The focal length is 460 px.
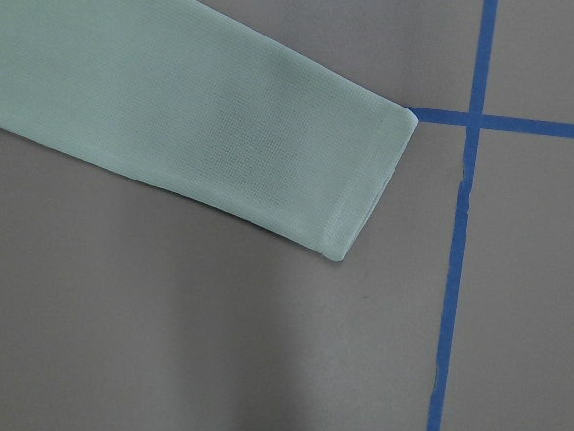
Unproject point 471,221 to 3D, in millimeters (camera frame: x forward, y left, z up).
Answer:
(336, -138, -4)

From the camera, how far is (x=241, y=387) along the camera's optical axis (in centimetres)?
35.4

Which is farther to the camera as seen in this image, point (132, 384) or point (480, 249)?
point (132, 384)

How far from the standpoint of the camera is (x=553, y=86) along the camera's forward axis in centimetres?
32.5

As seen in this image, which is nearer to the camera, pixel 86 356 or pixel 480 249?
pixel 480 249

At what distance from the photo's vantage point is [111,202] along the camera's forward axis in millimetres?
351

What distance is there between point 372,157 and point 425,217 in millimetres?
60

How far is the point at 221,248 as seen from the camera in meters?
0.349

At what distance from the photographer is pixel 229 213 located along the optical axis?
34.6 centimetres

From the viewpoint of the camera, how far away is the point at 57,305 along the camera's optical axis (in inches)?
14.14

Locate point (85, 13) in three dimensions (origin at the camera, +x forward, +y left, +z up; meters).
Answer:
(0.343, 0.151, 0.152)

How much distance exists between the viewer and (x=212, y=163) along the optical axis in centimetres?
34.4

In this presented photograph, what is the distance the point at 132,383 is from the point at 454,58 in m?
0.345

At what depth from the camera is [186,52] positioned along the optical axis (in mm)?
340

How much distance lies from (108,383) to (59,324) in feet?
0.194

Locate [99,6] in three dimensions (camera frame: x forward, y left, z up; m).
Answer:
(0.342, 0.141, 0.157)

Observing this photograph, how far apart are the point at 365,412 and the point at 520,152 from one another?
0.745 feet

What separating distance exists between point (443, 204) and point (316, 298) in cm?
11.8

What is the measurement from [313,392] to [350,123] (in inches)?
8.08

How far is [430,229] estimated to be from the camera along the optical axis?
0.338 meters

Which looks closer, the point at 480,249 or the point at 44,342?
the point at 480,249
